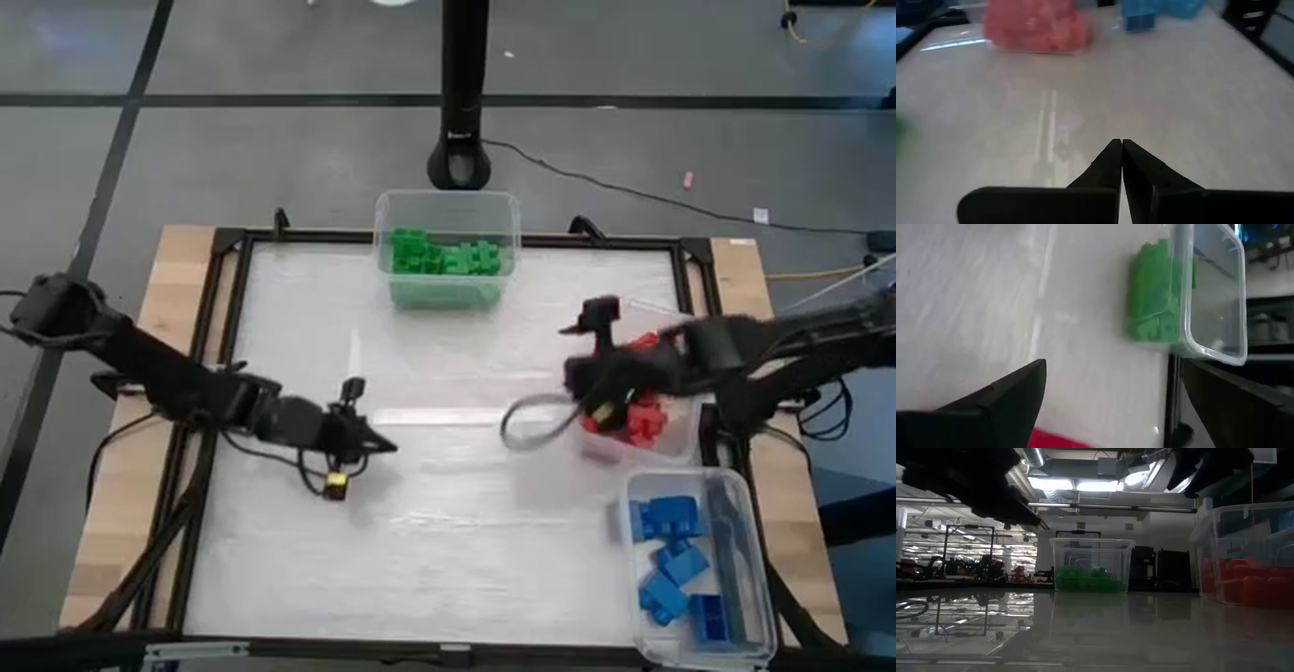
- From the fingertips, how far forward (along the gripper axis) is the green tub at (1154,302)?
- 26.4 centimeters
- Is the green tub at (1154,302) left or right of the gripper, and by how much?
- Right: 9.8 centimeters
